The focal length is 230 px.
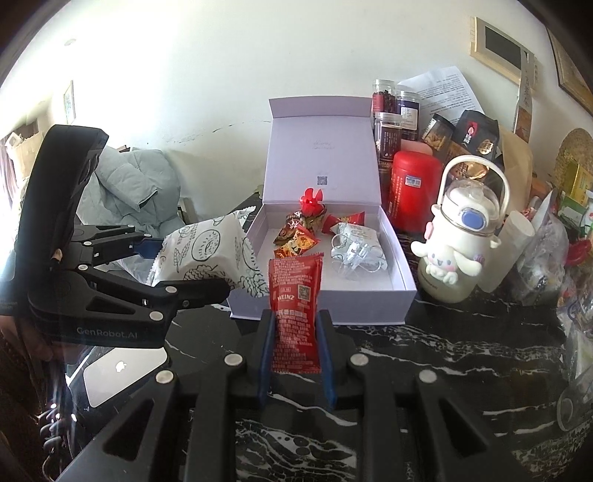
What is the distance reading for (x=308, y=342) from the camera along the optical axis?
0.371ft

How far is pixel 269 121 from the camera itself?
1.994 ft

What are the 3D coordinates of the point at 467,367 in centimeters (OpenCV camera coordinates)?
(20.8, 13.3, 19.0)

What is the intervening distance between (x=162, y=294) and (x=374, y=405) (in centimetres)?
11.4

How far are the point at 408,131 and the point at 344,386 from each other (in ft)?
1.746

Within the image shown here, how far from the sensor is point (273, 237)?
0.425 meters

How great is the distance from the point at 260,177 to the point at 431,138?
54.5 cm

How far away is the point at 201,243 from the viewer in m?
0.141

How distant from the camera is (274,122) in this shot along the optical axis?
1.498 feet

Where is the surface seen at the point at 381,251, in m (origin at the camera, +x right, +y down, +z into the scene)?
(0.125, -0.008, 0.312)

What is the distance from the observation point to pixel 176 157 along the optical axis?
0.802 meters

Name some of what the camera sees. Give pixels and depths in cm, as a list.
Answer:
- white wrapped packet (369, 235): 33.0 cm
- bread packet (208, 256): 13.2 cm
- red Heinz ketchup sachet (295, 297): 13.0 cm
- laptop (119, 371): 19.8 cm
- black marble table (464, 356): 20.2 cm
- red canister (412, 190): 36.7 cm

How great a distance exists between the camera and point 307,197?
373mm

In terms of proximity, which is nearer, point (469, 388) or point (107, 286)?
point (107, 286)

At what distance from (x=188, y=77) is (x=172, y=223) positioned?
2.002 ft

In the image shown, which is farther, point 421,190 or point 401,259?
point 421,190

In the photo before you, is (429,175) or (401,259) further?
(429,175)

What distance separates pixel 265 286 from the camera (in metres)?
0.165
